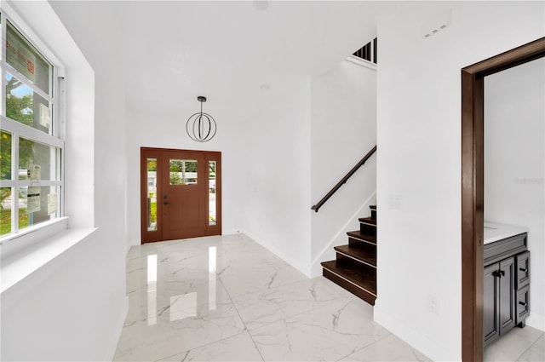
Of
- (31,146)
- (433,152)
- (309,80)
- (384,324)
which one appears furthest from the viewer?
(309,80)

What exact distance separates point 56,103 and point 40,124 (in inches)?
8.5

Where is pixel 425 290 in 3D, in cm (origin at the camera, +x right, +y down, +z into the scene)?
(111, 79, 177)

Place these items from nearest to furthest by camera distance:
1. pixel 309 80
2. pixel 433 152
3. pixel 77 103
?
1. pixel 77 103
2. pixel 433 152
3. pixel 309 80

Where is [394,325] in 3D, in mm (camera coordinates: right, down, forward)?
(995, 1179, 1979)

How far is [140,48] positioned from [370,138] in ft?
9.99

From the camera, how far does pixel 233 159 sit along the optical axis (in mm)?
5465

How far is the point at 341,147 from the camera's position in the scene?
3357 mm

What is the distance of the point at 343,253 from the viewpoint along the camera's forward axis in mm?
2959

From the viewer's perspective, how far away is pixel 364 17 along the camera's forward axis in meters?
2.00

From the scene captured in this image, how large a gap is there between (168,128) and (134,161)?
0.91 metres

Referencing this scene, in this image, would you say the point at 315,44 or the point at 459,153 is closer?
the point at 459,153

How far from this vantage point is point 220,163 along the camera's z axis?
5359mm

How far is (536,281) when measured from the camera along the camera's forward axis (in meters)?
2.08

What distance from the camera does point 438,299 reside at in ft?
5.54

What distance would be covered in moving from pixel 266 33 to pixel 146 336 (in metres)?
2.76

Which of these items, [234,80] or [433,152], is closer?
[433,152]

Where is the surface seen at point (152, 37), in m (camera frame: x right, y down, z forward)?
(-1.12, -1.33, 2.27)

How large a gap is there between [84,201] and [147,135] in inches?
149

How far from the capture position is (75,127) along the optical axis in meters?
1.34

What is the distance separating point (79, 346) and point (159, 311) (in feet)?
4.22

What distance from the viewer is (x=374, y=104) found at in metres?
3.56
